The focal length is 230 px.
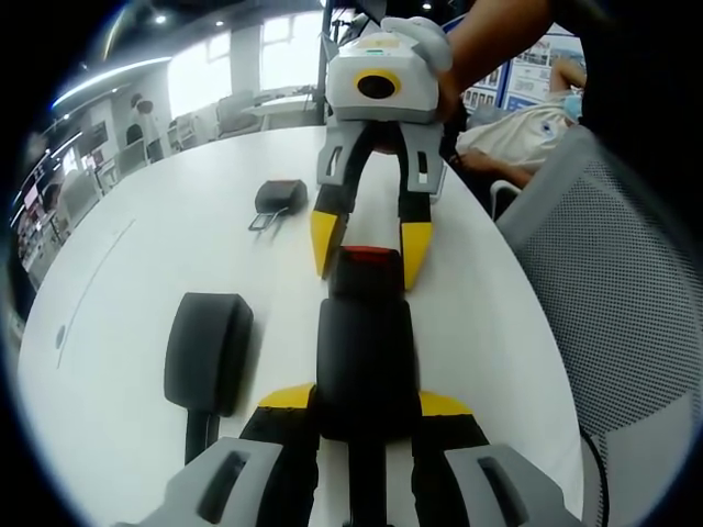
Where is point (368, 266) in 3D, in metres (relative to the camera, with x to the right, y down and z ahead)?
(0.004, -0.011, 0.148)

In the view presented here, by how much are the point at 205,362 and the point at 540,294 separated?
0.975 ft

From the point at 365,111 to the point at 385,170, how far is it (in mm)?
189

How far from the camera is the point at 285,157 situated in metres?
0.36

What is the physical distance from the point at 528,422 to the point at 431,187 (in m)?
0.18

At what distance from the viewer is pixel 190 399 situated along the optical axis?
0.09m

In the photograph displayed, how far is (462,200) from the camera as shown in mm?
278

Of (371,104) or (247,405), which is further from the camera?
(371,104)

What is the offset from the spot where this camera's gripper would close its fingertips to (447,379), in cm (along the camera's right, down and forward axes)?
(4.8, -0.1, 1.0)

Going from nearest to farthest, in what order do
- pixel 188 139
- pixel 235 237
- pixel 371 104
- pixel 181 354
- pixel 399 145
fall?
pixel 181 354 < pixel 371 104 < pixel 399 145 < pixel 235 237 < pixel 188 139

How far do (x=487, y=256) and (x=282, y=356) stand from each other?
0.20 metres

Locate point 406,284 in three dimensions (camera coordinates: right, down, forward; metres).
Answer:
(0.032, 0.001, 0.165)

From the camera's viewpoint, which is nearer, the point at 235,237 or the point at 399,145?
the point at 399,145

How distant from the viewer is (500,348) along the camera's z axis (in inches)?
5.49

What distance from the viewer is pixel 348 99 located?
130mm

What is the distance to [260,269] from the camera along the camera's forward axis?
0.18 metres

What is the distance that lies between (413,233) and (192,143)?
4.25m

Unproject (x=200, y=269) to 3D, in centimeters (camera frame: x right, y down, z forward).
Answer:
(-14.6, -1.3, 17.3)

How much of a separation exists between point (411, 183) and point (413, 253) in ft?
0.17

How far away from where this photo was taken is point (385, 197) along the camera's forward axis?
26.4 cm

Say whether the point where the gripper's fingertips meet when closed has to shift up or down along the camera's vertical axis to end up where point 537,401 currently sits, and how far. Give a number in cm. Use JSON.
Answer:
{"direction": "down", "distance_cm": 2.2}

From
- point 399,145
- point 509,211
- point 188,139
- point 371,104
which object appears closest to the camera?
point 371,104

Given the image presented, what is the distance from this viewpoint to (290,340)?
0.14 m

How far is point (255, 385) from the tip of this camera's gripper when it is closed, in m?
0.07

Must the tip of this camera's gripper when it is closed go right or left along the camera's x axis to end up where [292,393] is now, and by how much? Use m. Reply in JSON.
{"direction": "left", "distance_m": 0.035}

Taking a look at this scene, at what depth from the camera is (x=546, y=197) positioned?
194 millimetres

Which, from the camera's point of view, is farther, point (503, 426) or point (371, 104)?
point (371, 104)
